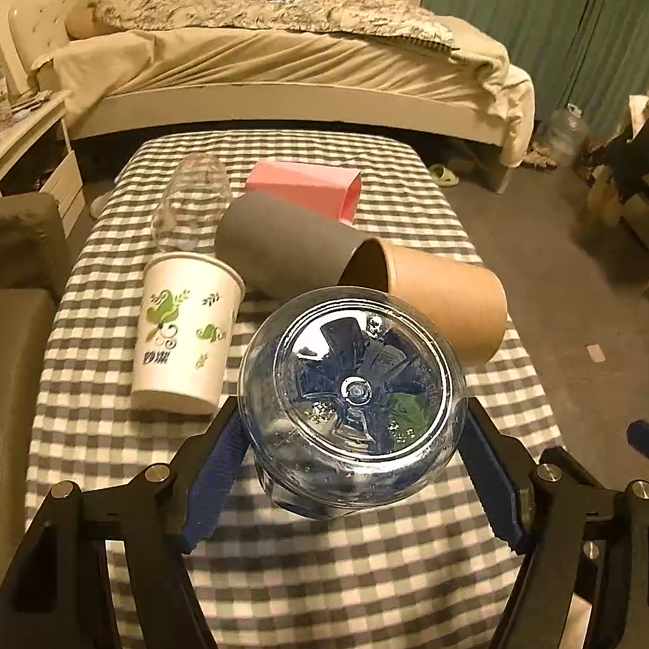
### If I crop a thin strip at a time from the left side, which of the grey cylinder at (x=286, y=251) or the brown paper cup at (x=462, y=297) stays in the picture longer?
the brown paper cup

### If a laser pointer's dot moved from the brown paper cup at (x=462, y=297) to the grey cylinder at (x=286, y=251) on a screen displaying this picture, would it travel right or left?
left

### Compared with panning left, does panning the camera right carry more or less chance of the white paper cup at (x=193, y=294) blocking the middle of the view?
less

